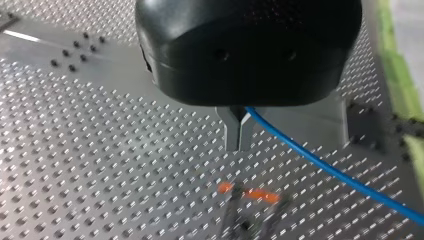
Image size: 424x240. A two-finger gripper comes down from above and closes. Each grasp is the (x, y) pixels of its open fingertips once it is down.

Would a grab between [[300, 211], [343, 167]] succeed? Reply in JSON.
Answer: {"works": true}

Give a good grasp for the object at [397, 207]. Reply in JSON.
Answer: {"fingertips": [[362, 196], [389, 235]]}

